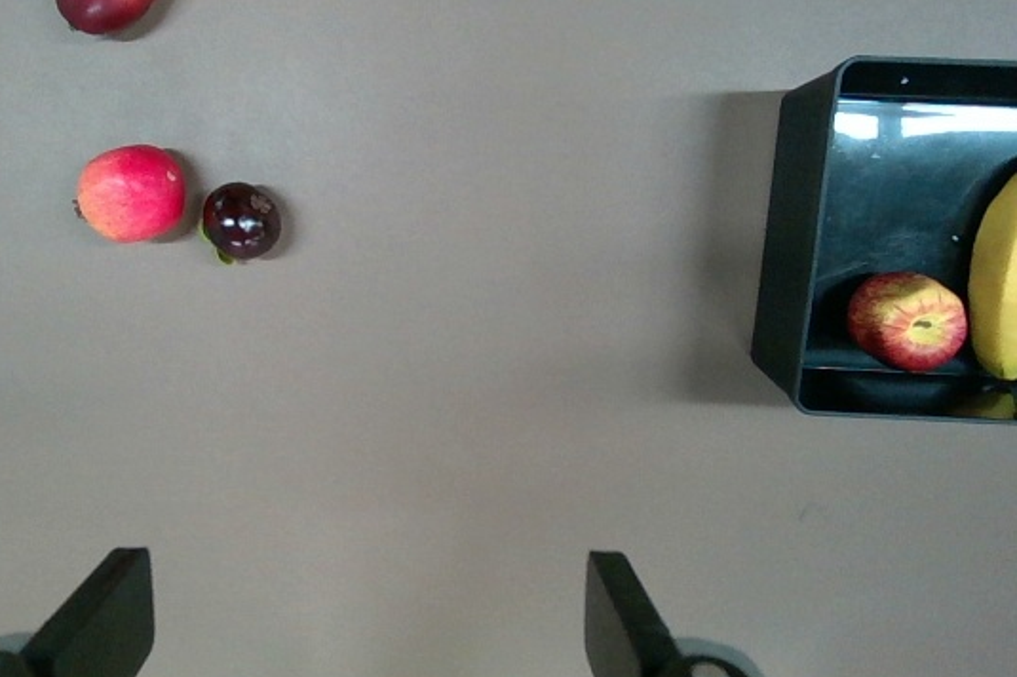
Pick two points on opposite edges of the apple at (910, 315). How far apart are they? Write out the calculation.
Actual size ≈ 6.9 cm
Edge pixels: (879, 358), (936, 280)
Apparent size = √((936 − 879)² + (358 − 280)²) = 97 px
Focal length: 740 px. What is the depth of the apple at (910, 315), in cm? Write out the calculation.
Distance from the camera = focal length × actual size / apparent size = 740 × 6.9 / 97 = 52.6 cm
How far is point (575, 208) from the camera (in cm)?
59.5
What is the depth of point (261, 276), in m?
0.620
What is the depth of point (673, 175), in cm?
58.7
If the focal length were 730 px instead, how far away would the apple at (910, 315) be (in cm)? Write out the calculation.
Distance from the camera = focal length × actual size / apparent size = 730 × 6.9 / 97 = 51.9 cm
